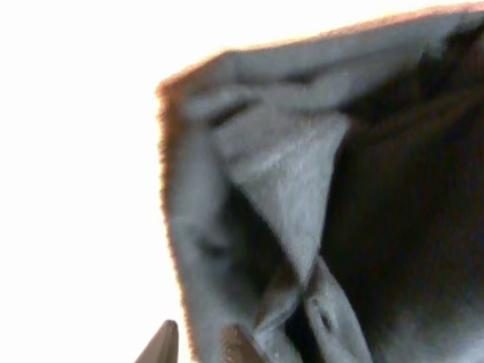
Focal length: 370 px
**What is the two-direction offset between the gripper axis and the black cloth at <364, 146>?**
7.7 centimetres to the right, 2.1 centimetres up

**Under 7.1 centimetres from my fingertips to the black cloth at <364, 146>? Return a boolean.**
false

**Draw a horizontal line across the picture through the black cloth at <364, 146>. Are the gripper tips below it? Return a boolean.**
true

